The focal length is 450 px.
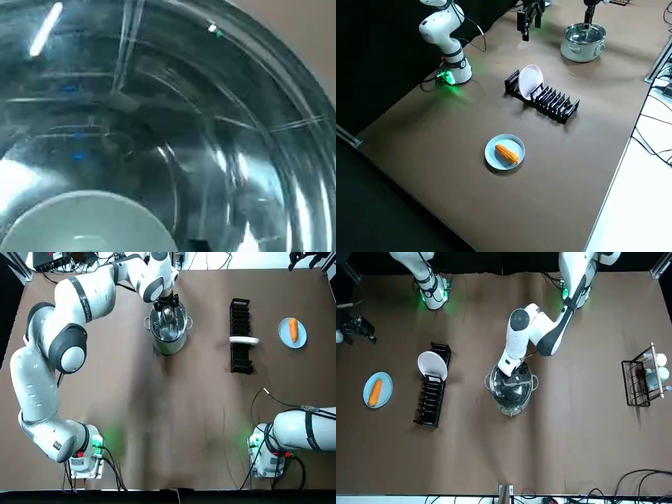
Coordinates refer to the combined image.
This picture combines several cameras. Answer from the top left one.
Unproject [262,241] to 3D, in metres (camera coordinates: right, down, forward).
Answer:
(0.042, 0.052, 0.212)

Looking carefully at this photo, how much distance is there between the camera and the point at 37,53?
0.629 ft

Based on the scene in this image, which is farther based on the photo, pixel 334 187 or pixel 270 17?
pixel 270 17

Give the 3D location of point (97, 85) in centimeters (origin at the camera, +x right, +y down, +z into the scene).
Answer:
(-3.3, -1.9, 20.3)

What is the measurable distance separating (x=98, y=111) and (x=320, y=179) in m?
0.103

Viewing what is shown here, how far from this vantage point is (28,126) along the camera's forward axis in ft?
0.670

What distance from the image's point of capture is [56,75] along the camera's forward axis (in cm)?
19.8

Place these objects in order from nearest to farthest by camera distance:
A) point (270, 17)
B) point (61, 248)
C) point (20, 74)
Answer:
1. point (61, 248)
2. point (20, 74)
3. point (270, 17)

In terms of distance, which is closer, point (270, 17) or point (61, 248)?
point (61, 248)

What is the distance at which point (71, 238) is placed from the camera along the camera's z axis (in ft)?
0.449

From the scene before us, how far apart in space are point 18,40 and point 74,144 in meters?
0.055

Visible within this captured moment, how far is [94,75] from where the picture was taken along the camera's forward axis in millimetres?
201

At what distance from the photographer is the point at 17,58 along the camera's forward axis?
0.191m

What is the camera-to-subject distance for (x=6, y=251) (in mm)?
139

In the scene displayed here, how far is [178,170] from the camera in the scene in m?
0.216

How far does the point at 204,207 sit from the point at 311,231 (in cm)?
4.7

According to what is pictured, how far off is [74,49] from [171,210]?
0.088 m
